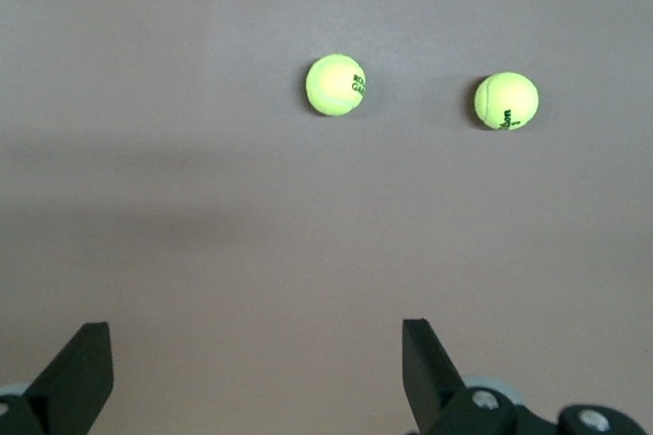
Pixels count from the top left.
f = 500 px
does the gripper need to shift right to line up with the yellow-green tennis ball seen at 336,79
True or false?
True
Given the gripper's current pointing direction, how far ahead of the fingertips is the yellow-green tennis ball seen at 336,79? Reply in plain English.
The yellow-green tennis ball seen at 336,79 lies ahead of the gripper tips, along the gripper axis, by 0.385 m.
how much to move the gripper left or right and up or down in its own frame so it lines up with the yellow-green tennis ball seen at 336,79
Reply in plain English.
The sideways and vertical offset from the gripper's axis to the yellow-green tennis ball seen at 336,79 is 0.064 m to the right and 0.091 m up.
